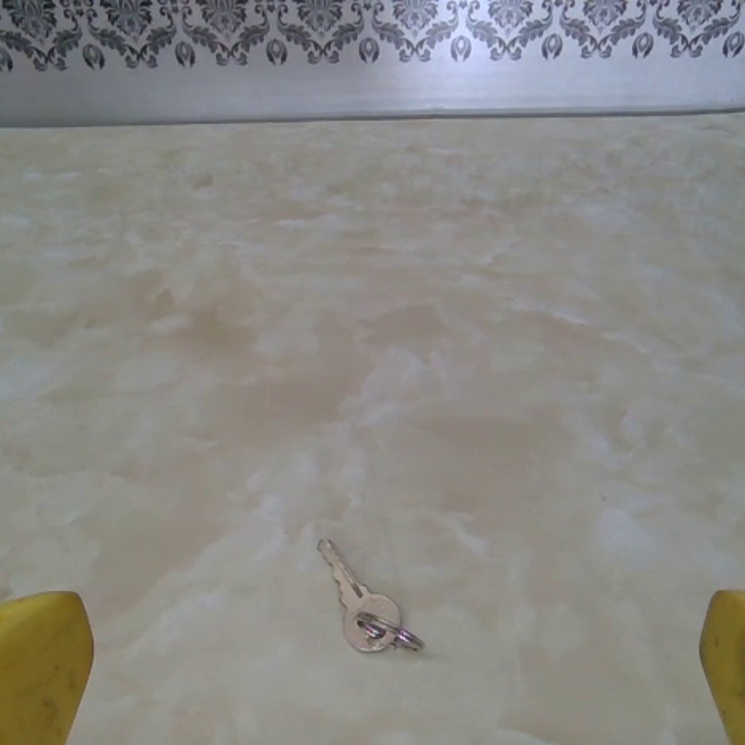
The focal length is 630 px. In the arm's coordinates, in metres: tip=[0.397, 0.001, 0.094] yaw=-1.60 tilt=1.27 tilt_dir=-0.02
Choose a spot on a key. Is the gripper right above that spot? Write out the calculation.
Key: at (370, 610)
Where the gripper would land: below the image
Gap right in the image: about -0.009 m
Gap up in the image: about 0.045 m
Image right, in the arm's axes = (cos(yaw), sin(yaw)) = (cos(-1.60), sin(-1.60)) = (-0.029, -1.000)
Image up, in the arm's axes = (-sin(yaw), cos(yaw)) = (1.000, -0.029)
Move = gap right * image right + gap up * image up = -0.009 * (-0.029, -1.000) + 0.045 * (1.000, -0.029) = (0.045, 0.008) m
Goal = tip + move = (0.397, 0.001) + (0.045, 0.008) = (0.442, 0.009) m
Distance to move = sqrt(0.045^2 + 0.008^2) = 0.046 m
Lined up (within 0.02 m)? 0.046 >= 0.02, so no
